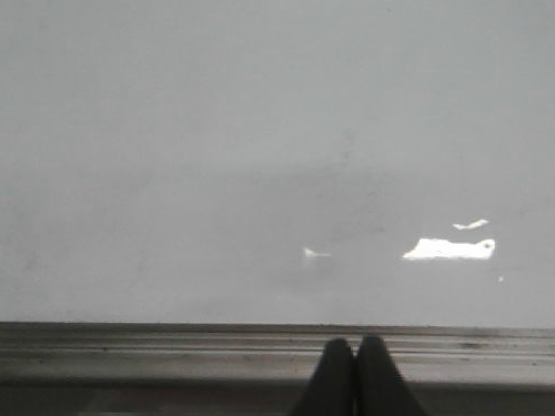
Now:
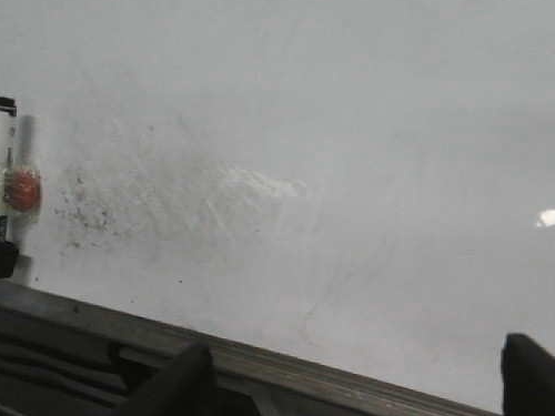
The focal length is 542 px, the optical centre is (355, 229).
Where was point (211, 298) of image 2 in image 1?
out of view
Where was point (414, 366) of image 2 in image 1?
[5, 284]
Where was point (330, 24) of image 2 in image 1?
out of view
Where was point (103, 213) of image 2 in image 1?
out of view
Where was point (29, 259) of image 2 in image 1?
out of view
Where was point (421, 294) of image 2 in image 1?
[4, 168]
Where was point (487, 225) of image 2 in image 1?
[92, 47]
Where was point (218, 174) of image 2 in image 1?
out of view
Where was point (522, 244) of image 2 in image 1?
[144, 68]
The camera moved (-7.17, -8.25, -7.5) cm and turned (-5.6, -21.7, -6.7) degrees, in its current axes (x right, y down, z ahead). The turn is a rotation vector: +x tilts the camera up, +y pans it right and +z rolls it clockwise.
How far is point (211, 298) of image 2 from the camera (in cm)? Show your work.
Same point in image 1: out of view, so can't triangulate
Depth ≈ 33.6 cm
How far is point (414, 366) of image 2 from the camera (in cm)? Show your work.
Same point in image 1: (5, 284)
Lens distortion: small
With the camera's turn undone = (5, 284) rotated by (5.6, 21.7, 6.7) degrees = (248, 202)
Parallax in x = 248 − 414 = -166 px
Pixels from centre = 248 − 355 = -107 px
Depth = (focal length × move right − pixels from centre × move ahead) ÷ parallax = (542 × (-7.17) − (-107) × (-7.5)) ÷ (-166) = (-3886.14 − 802.5) ÷ (-166) = -4688.64 ÷ (-166) = 28.2 cm
